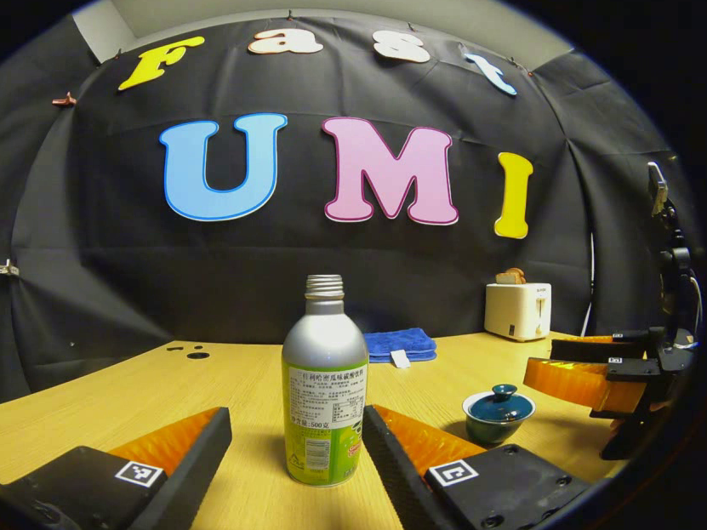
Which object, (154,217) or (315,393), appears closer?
(315,393)

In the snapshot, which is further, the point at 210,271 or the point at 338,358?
the point at 210,271

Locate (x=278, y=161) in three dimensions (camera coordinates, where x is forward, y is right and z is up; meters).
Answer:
(0.518, -0.146, 0.251)

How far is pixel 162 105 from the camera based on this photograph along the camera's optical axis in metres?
0.456

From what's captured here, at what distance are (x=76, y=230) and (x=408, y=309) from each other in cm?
84.9

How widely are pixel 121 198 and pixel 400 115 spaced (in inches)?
27.83

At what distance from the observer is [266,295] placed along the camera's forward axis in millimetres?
542

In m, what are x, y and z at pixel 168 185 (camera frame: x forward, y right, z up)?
(0.455, -0.377, 0.203)

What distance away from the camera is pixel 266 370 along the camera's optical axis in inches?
16.42

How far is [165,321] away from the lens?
0.487 meters

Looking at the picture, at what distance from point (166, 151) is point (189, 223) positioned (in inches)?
8.61

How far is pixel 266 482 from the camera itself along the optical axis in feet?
0.465

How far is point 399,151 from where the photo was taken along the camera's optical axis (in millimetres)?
584

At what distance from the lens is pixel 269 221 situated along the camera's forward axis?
518mm

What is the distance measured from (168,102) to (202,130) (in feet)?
0.612

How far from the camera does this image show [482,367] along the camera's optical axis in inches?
16.42

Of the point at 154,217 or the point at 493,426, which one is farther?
the point at 154,217

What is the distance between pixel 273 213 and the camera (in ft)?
1.703

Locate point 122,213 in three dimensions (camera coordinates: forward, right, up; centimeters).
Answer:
(43.4, -49.8, 14.9)

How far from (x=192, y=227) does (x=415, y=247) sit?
19.25 inches

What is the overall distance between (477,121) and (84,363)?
1337 millimetres
